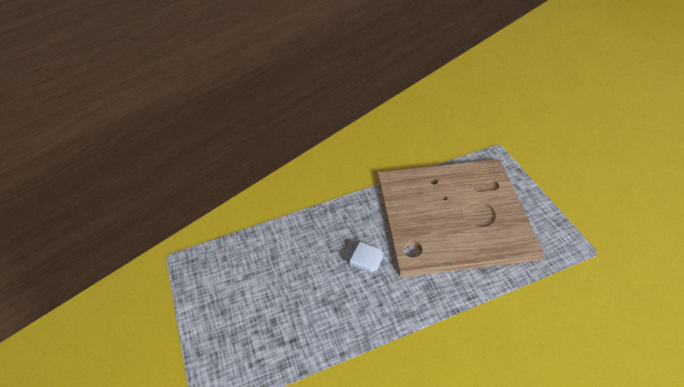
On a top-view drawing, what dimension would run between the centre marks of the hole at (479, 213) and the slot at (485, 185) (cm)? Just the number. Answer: 5.2
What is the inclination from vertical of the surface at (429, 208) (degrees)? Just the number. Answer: 90
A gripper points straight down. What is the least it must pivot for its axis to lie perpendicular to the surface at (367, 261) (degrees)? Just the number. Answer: 1
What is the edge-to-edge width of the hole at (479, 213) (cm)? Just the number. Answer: 4.3
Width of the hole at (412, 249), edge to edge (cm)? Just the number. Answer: 2.5
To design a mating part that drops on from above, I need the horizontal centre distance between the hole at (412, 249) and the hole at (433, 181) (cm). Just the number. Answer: 12.1
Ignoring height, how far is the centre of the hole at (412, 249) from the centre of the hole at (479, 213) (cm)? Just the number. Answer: 10.9
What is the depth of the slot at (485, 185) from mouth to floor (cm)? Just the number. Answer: 0.5
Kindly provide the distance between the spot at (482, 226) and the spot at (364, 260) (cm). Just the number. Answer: 16.4
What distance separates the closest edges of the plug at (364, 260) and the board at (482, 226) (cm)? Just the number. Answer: 1.6
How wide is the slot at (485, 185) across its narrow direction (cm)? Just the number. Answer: 1.9
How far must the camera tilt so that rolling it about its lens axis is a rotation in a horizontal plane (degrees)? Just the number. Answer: 39
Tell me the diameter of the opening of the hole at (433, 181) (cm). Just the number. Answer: 1.2
